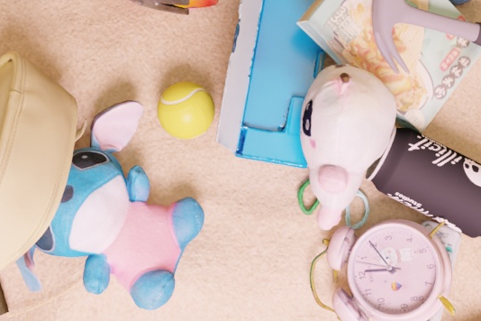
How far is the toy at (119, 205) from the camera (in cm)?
89.8
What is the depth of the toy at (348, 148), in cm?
89.9
